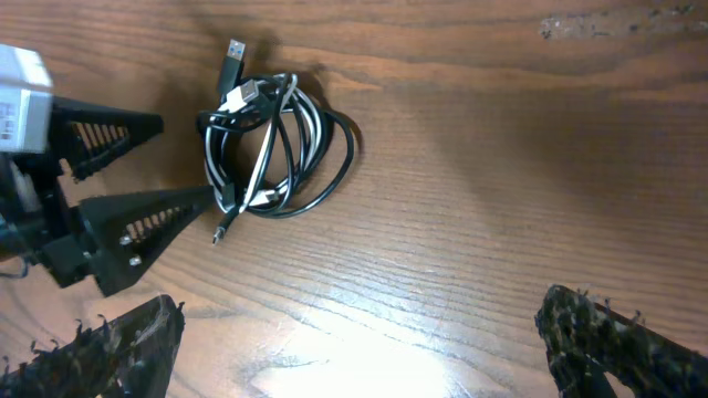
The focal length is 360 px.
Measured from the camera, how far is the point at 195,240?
29.5 cm

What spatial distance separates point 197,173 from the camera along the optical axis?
30.1 cm

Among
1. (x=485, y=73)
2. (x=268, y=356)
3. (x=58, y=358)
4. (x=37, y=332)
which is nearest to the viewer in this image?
(x=58, y=358)

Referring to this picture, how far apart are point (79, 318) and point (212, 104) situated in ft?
0.783

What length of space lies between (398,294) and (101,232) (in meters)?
0.181

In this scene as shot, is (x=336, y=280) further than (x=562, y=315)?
Yes

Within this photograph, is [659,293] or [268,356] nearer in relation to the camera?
[659,293]

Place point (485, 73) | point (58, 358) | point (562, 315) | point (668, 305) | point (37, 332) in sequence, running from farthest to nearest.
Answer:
1. point (37, 332)
2. point (485, 73)
3. point (668, 305)
4. point (562, 315)
5. point (58, 358)

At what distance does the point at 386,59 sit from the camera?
0.255m

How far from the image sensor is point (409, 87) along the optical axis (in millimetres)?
247

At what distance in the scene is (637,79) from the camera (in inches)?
7.99

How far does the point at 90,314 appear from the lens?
0.328m

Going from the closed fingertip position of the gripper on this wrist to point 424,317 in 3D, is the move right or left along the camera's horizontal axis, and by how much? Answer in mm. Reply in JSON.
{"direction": "right", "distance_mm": 47}

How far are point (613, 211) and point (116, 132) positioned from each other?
345mm

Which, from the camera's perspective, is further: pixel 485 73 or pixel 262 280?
pixel 262 280

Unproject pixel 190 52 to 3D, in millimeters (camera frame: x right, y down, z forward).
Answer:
(-142, -129, 317)

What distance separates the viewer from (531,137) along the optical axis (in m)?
0.218

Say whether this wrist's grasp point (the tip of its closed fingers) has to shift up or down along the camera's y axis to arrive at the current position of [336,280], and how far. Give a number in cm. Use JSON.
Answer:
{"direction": "down", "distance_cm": 2.3}

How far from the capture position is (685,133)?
0.634 ft

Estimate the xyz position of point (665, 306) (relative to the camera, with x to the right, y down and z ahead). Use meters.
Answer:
(0.167, 0.058, 0.189)

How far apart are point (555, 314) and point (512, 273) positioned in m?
0.137

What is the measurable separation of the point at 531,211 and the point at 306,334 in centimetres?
17.0

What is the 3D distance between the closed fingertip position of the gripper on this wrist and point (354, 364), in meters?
0.165

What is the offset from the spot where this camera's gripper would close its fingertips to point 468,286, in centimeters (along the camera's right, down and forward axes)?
(7.3, 2.1, 12.7)

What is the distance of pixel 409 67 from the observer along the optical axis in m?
0.248

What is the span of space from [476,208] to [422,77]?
96 millimetres

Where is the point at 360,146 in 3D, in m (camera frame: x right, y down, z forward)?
(0.007, -0.036, 0.255)
